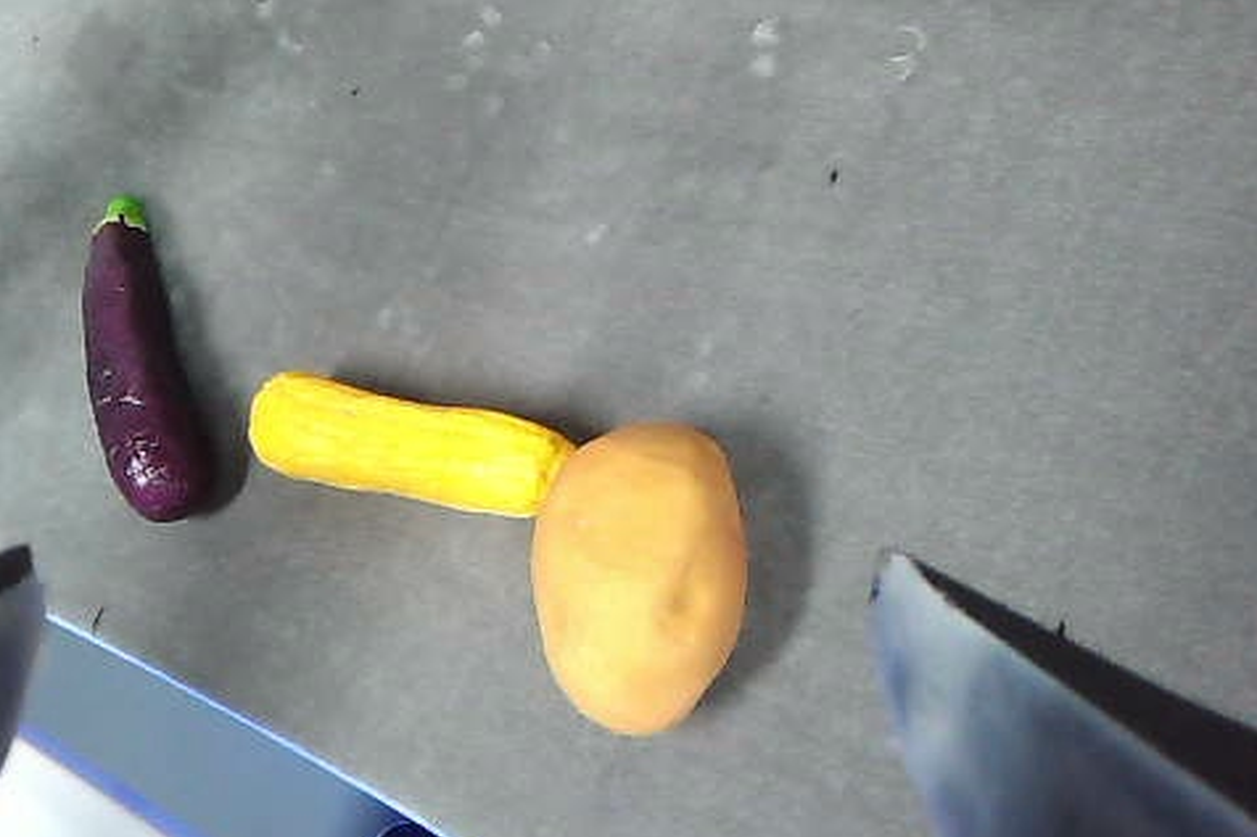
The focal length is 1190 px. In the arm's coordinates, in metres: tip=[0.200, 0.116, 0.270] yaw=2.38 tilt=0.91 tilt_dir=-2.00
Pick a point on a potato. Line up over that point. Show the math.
Potato: at (643, 579)
Going straight down, the gripper lands at: (798, 814)
Gap right in the picture: about -0.027 m
Gap up in the picture: about 0.056 m
Picture right, in the arm's axes = (cos(yaw), sin(yaw)) = (cos(2.38), sin(2.38)) = (-0.724, 0.690)
Picture up, in the arm's axes = (-sin(yaw), cos(yaw)) = (-0.690, -0.724)
Move = gap right * picture right + gap up * picture up = -0.027 * (-0.724, 0.690) + 0.056 * (-0.690, -0.724) = (-0.019, -0.059) m
Target = tip + move = (0.200, 0.116) + (-0.019, -0.059) = (0.181, 0.057) m
Distance to move = sqrt((-0.019)^2 + (-0.059)^2) = 0.062 m
Lined up already (within 0.02 m)? 0.062 >= 0.02, so no
